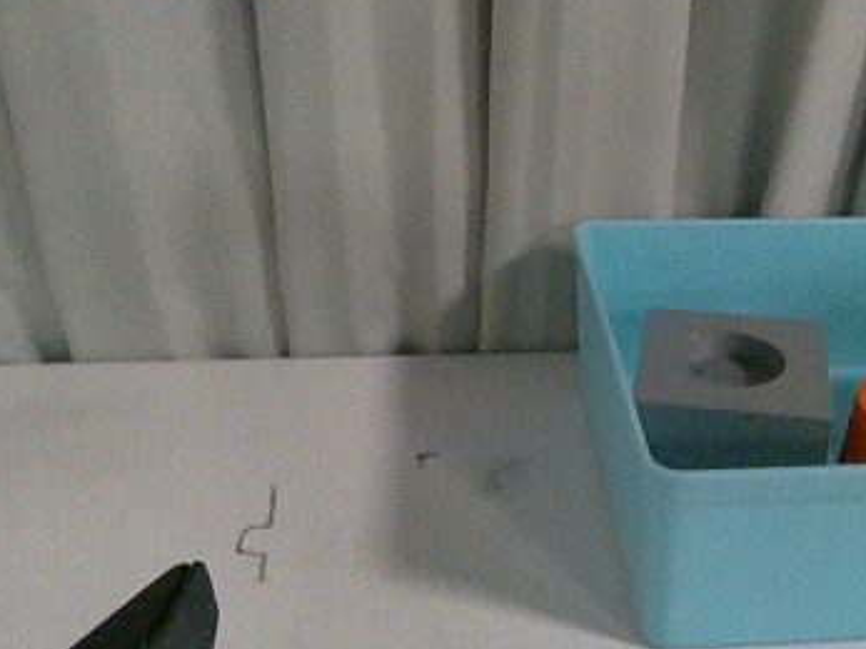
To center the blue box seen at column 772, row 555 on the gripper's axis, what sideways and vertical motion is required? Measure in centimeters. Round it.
Go 10 centimeters right and 19 centimeters down.
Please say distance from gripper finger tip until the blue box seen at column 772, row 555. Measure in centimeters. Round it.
Close to 31 centimeters.
